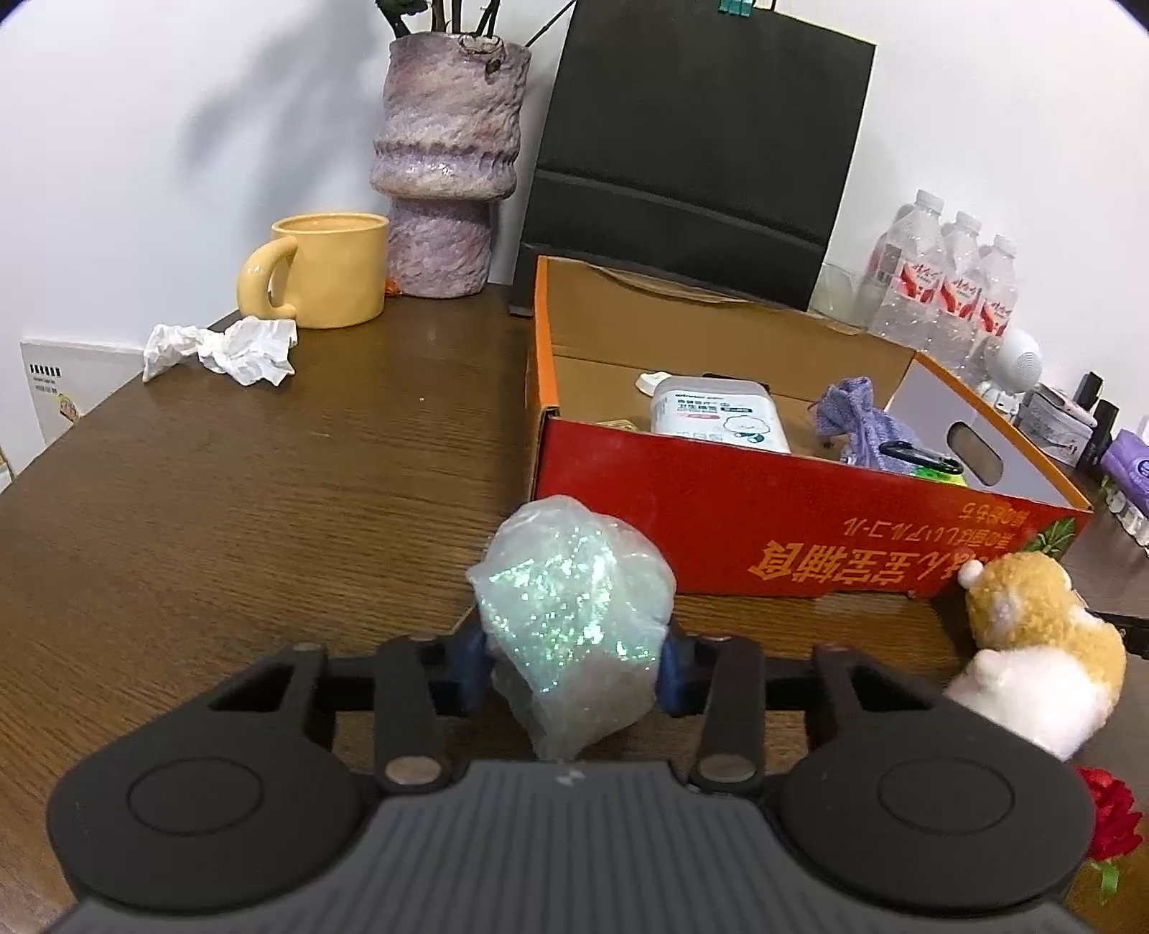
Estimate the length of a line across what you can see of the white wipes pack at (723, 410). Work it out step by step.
Actual size ≈ 6.3 cm
Opposite edges: (651, 400), (779, 419)
Size in pixels = sqrt((779 - 651)^2 + (419 - 400)^2) = 129 px
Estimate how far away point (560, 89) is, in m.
0.342
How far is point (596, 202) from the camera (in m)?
0.394
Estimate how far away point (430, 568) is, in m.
0.195
